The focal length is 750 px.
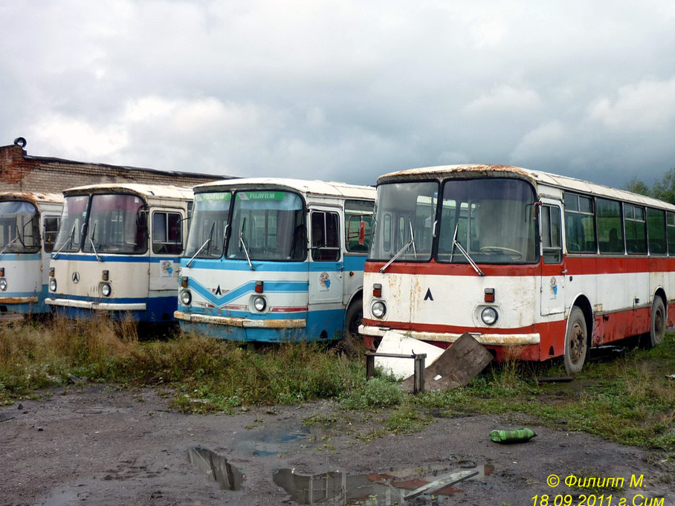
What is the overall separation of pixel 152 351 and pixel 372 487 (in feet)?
19.1

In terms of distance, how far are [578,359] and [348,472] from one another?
5.88m

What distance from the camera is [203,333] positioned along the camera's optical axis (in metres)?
11.6

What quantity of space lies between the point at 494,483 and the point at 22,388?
20.4 ft

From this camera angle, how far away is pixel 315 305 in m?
11.7

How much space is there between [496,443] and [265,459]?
2.06 meters

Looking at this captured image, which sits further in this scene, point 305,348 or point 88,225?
point 88,225

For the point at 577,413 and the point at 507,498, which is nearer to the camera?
the point at 507,498

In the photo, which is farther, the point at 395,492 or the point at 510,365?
the point at 510,365

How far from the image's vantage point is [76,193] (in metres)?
14.5

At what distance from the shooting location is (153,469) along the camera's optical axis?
6.03 m

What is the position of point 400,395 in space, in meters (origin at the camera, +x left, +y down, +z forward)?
(-0.70, 1.58, 8.35)

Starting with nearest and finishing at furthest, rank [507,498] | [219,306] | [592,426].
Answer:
1. [507,498]
2. [592,426]
3. [219,306]

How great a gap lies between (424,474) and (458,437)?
118 centimetres

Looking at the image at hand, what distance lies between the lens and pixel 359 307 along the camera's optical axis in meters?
12.8

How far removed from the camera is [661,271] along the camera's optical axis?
15.0 meters

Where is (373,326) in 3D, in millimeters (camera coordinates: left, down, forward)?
(-482, 983, 10052)

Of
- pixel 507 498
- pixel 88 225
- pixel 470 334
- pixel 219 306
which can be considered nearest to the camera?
pixel 507 498

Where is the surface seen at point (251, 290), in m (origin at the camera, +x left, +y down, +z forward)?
(1.28, 0.55, 11.17)

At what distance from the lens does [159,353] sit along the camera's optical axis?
1058cm

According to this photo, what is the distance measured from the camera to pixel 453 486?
5.51 meters

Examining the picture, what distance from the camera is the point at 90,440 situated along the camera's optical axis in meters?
6.98

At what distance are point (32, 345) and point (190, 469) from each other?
656 centimetres
